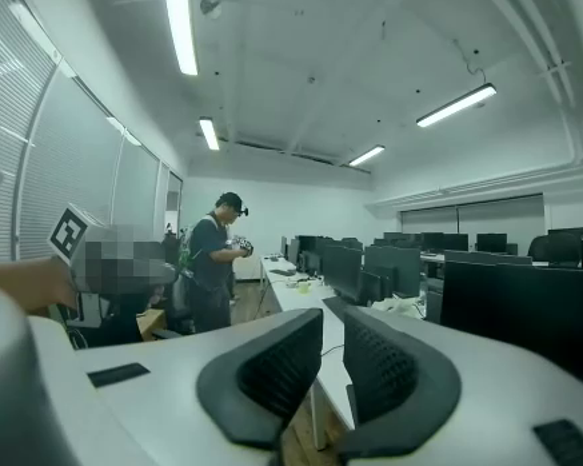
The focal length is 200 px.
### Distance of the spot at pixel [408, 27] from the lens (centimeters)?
126.6 centimeters

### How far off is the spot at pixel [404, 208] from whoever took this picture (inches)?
185.9 inches

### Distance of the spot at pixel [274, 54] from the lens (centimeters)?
215.6 centimeters

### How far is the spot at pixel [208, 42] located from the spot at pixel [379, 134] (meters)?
3.565 meters

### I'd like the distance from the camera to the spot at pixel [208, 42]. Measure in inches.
78.5 inches

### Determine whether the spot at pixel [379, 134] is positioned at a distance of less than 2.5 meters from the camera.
no

